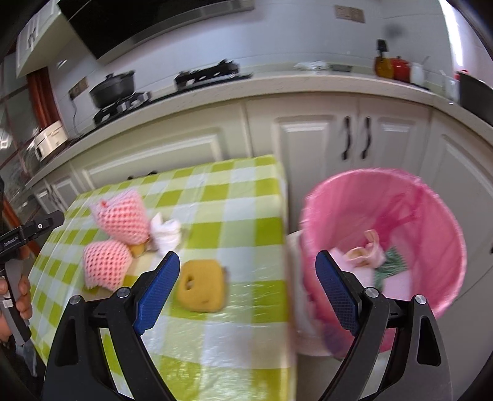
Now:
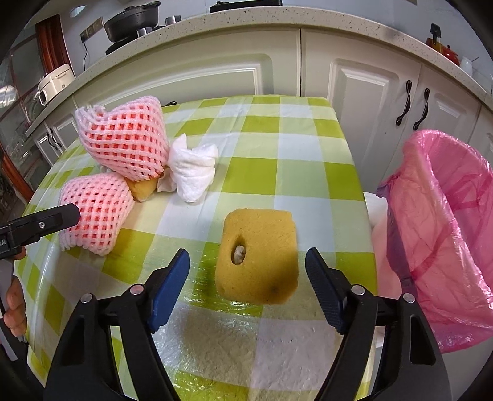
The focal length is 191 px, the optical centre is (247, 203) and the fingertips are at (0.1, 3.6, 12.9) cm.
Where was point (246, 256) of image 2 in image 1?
[192, 285]
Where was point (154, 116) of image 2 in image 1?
[137, 206]
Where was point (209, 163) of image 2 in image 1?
[174, 232]
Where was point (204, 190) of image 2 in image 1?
[174, 248]
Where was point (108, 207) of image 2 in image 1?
[117, 262]
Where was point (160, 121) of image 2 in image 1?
[142, 207]
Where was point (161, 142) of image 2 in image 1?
[144, 221]
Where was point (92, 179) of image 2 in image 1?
[105, 244]
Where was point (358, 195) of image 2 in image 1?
[278, 240]
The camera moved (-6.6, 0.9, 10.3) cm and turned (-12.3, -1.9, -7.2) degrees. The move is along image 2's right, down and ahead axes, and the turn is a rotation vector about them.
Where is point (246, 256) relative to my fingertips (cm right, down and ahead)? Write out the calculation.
In image 1: (192, 285)
Lens distortion: too large to triangulate
Depth by eye ~ 12.0 cm
Right of the camera = (x - centre x) * depth / focal length = (246 - 247) * 12.0 / 191 = -0.1 cm
Down from the camera = (y - centre y) * depth / focal length = (256 - 203) * 12.0 / 191 = 3.3 cm
Offset = (right, down, depth) - fingertips = (-0.1, 3.3, 12.0) - (0.1, 3.6, 12.9) = (-0.2, -0.3, -0.9) cm
Between the fingers? yes
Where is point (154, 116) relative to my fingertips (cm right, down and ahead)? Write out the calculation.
In image 1: (137, 206)
Lens distortion: too large to triangulate
Depth by eye ~ 14.6 cm
Right of the camera ~ -8.6 cm
Down from the camera ~ -8.0 cm
Offset = (right, down, depth) - fingertips = (-8.6, -8.0, 14.6) - (0.1, 3.6, 12.9) = (-8.7, -11.6, 1.7) cm
Between the fingers? no
